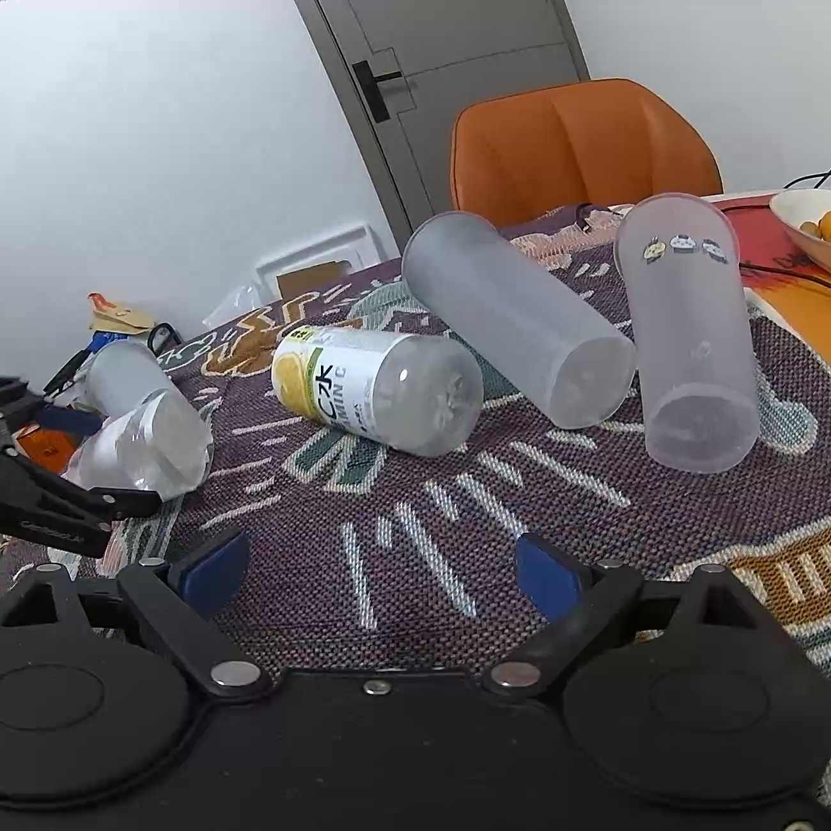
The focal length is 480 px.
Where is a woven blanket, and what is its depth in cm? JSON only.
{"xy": [382, 555], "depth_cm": 21.8}
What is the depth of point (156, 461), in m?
0.273
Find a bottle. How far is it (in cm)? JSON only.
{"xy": [411, 394], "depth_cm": 22.8}
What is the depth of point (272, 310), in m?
0.555
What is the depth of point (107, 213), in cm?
156.8
